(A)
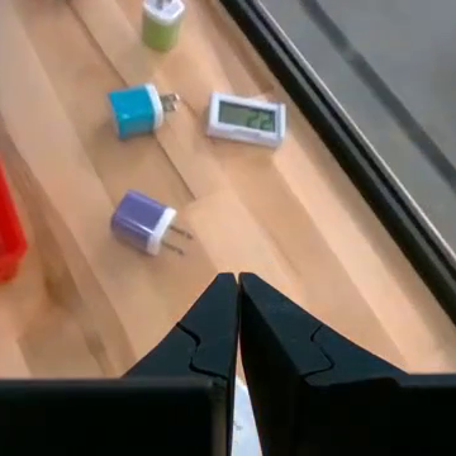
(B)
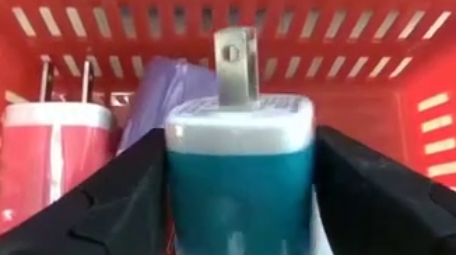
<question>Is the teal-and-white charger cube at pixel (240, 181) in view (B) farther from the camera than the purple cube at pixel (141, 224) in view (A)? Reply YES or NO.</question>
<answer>NO</answer>
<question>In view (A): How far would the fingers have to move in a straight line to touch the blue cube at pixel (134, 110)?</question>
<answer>8.8 inches</answer>
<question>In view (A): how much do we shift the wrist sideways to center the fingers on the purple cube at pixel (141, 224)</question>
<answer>2.0 inches to the left</answer>
